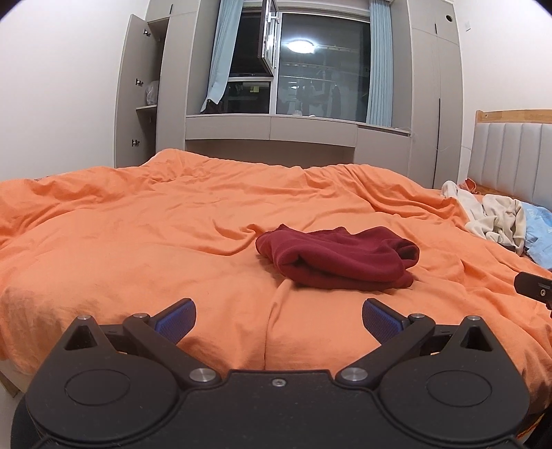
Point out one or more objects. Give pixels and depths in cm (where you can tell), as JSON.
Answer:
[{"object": "orange bedspread", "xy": [138, 242]}, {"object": "dark red garment", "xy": [340, 259], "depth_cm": 30.8}]

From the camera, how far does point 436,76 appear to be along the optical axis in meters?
1.56

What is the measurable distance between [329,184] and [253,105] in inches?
74.03

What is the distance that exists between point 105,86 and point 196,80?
79.4 cm

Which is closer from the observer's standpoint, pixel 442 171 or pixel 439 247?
pixel 439 247

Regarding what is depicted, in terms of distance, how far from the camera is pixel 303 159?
6.572ft

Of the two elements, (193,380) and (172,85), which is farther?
(172,85)

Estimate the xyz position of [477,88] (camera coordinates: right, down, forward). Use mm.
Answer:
(1625, -1240, 1373)

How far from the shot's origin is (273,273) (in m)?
0.35

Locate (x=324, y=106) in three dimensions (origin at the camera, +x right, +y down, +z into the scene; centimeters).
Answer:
(47.4, -144.0, 251.8)

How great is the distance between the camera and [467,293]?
13.60 inches

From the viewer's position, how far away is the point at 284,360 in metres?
0.18

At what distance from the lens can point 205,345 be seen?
0.590 ft

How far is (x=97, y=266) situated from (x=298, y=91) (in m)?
2.79

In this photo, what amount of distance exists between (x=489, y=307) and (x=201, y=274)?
0.42m

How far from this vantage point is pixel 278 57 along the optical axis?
2198 mm

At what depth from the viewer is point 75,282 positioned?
0.20 m

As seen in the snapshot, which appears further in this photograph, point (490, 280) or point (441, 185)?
point (441, 185)
